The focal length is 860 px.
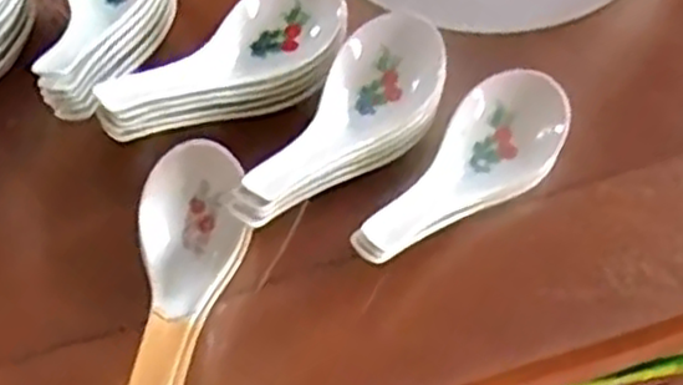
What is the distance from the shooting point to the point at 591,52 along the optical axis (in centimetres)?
48.6

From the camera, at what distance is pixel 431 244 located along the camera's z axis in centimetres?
39.9

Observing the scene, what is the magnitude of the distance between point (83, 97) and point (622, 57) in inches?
11.71

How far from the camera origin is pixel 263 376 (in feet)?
1.236

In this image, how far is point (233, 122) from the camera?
0.400m

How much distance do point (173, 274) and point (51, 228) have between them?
71mm

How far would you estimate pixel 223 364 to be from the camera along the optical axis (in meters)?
0.375

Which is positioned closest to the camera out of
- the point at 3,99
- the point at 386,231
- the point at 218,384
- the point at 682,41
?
the point at 386,231

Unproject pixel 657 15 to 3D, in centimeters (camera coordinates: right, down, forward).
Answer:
(17.7, -9.9, 48.5)

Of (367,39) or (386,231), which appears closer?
(386,231)

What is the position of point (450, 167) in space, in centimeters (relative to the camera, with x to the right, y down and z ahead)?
(4.8, -1.1, 37.9)

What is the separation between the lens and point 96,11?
0.408 m

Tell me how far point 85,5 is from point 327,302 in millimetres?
180

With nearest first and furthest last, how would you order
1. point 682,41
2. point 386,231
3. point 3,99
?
point 386,231 < point 3,99 < point 682,41

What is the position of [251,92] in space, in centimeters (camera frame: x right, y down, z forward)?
(-4.0, -4.5, 38.7)

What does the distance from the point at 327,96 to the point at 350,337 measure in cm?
10.8

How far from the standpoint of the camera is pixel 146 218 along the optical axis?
36.8 centimetres

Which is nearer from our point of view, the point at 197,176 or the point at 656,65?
the point at 197,176

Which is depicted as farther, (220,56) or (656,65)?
(656,65)

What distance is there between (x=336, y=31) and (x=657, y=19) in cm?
20.1

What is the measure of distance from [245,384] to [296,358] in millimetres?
25

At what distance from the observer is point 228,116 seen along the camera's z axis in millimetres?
386

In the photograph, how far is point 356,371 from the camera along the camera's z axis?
0.383 meters
